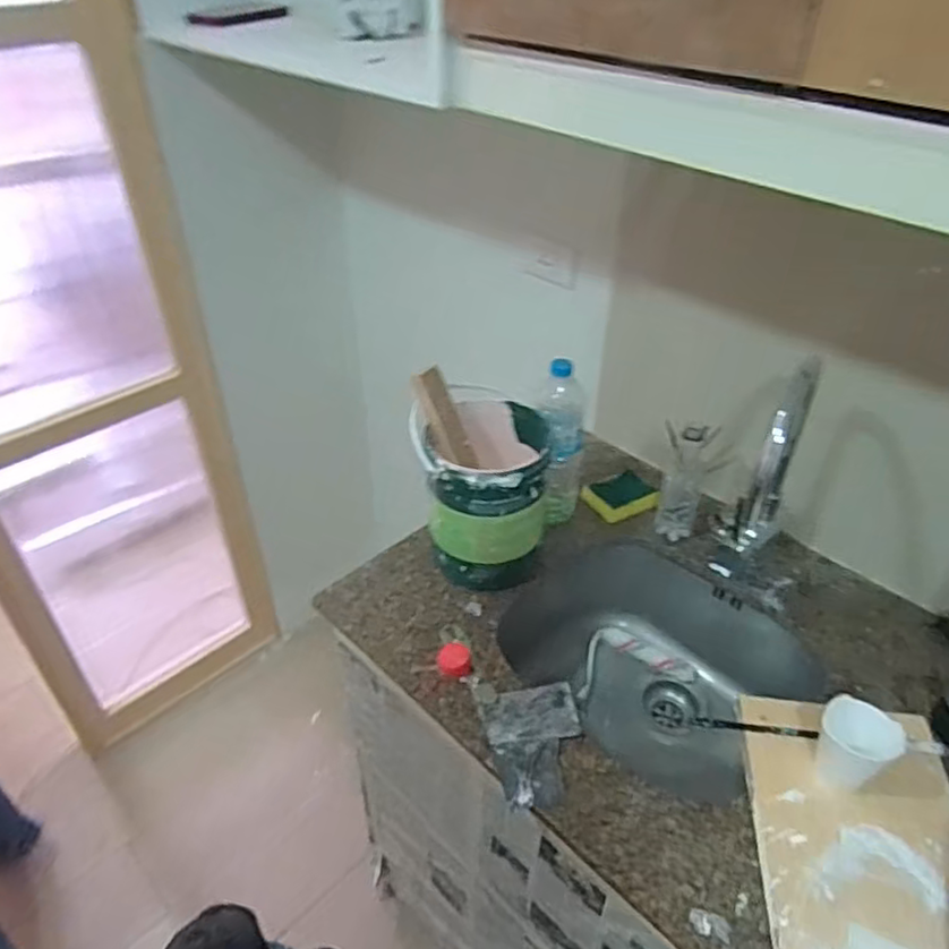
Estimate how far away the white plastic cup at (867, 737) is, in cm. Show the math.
Edge pixels: (847, 694), (847, 790)
Actual size ≈ 10.2 cm
Size in pixels = 790 - 694 = 96 px
Focal length ≈ 730 px
Distance from the camera = focal length · actual size / size in pixels = 730 · 10.2 / 96 = 77.6 cm
